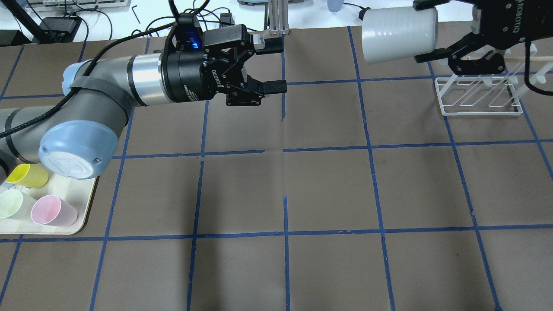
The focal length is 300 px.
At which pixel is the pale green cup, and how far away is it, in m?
(19, 205), 0.792 m
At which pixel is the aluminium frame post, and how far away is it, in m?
(278, 11), 0.978 m
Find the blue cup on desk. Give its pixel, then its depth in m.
(334, 6), 1.189 m
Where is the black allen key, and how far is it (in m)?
(132, 8), 1.290 m
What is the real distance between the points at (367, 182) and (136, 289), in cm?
65.3
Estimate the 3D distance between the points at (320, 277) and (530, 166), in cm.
65.3
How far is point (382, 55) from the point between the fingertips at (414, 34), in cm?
4.7
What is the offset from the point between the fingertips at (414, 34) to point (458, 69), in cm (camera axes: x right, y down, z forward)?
5.8, 4.5, 0.2
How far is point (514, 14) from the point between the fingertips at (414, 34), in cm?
10.6
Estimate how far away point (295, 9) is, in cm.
122.8
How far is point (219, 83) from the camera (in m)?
0.46
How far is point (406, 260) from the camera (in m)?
0.74
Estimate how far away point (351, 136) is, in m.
0.89
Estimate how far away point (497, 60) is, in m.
0.38
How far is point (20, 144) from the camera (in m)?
0.37
